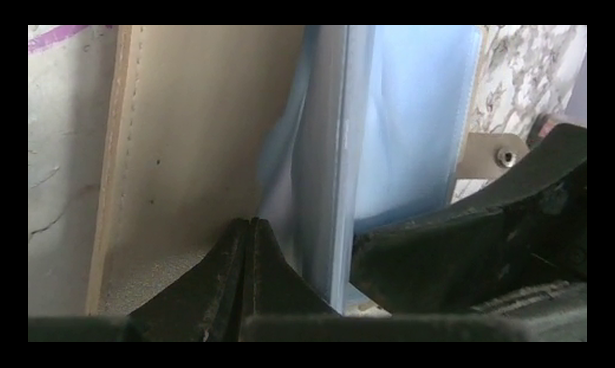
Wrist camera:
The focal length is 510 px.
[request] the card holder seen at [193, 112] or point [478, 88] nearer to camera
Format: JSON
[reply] {"result": "card holder seen at [193, 112]"}
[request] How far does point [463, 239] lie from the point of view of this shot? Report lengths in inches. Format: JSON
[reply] {"result_in": 6.5}
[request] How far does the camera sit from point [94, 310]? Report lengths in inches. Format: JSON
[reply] {"result_in": 4.5}
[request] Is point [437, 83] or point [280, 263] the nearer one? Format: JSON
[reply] {"result": "point [280, 263]"}
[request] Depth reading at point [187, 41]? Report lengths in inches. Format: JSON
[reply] {"result_in": 4.2}
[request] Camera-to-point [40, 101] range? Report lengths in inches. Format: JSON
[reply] {"result_in": 3.5}
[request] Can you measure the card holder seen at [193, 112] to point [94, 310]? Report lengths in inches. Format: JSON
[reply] {"result_in": 2.0}
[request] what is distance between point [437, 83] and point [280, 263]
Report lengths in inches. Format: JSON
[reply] {"result_in": 4.2}
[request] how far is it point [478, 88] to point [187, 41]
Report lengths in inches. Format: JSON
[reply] {"result_in": 8.7}
